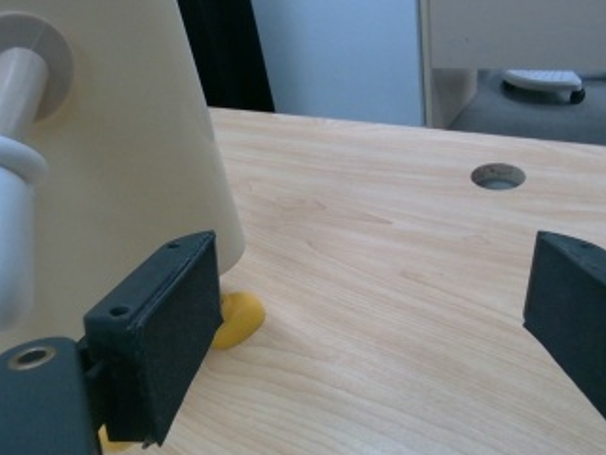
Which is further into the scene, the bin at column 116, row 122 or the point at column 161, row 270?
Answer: bin at column 116, row 122
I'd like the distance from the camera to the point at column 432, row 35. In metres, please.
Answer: 1.397
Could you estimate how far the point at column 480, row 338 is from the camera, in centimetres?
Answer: 24.7
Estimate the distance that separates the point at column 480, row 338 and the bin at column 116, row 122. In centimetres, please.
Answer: 22.9
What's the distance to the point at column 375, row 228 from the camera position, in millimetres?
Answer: 357
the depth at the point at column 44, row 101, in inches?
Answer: 6.0
